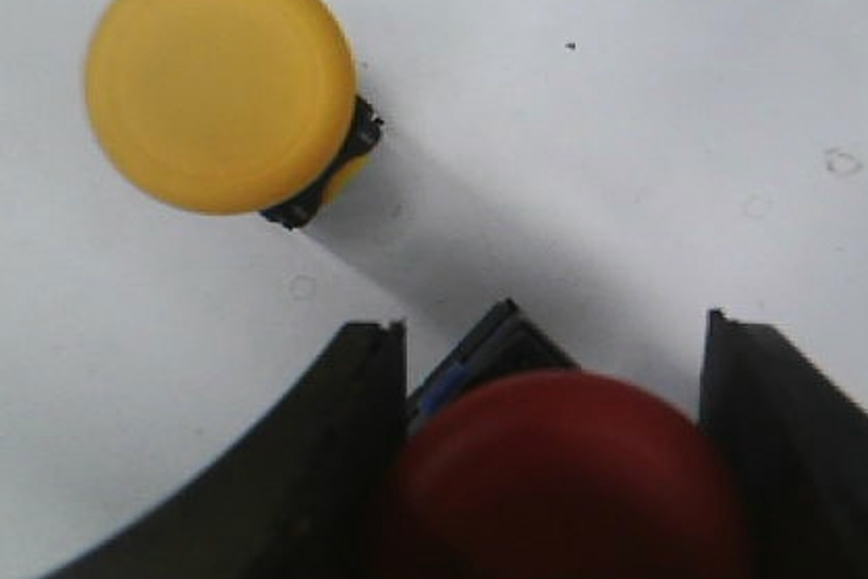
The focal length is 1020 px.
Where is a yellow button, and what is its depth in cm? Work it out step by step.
Location: (219, 63)
Endpoints: (92, 42), (348, 127)
Apparent size = sqrt((348 - 92)^2 + (127 - 42)^2) = 270 px
Actual size: about 3.8 cm
Depth = focal length * actual size / apparent size = 1020 * 3.8 / 270 = 14.4 cm
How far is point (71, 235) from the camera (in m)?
0.218
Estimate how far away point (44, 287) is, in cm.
21.7
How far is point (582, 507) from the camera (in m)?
0.100
